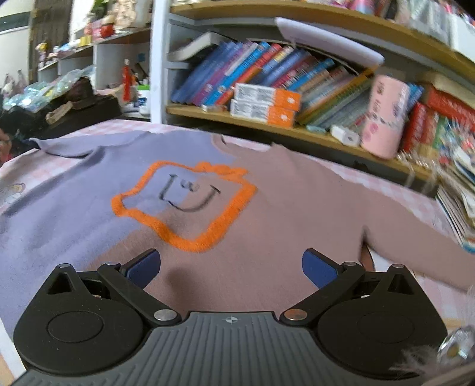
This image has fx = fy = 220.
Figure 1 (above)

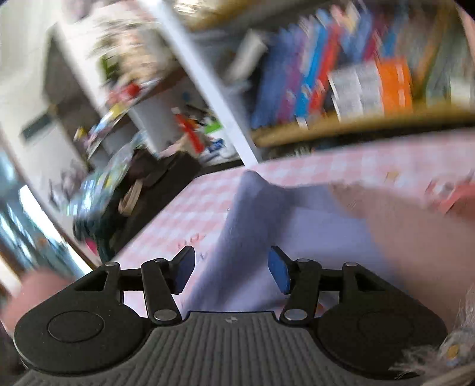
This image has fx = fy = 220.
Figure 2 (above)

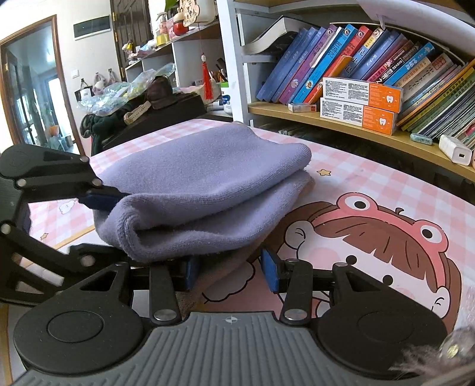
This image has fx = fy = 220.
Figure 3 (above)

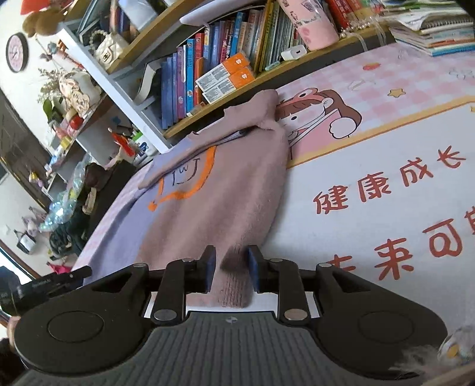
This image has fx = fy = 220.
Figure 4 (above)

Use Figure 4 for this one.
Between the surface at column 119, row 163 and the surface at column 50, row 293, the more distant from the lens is the surface at column 119, row 163.
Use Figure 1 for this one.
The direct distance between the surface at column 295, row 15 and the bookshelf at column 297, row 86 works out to 18 centimeters.
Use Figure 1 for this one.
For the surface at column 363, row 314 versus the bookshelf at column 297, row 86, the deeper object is the bookshelf at column 297, row 86.
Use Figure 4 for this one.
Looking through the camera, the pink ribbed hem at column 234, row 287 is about 14 centimeters away.
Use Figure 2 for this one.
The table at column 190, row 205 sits 47 centimeters from the camera.
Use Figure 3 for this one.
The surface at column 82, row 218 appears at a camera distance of 26 centimeters.
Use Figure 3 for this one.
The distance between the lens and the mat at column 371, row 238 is 17 centimeters.
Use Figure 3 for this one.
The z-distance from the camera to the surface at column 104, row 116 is 58 centimeters.
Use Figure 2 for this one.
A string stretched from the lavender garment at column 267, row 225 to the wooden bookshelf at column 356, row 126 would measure 25 centimeters.
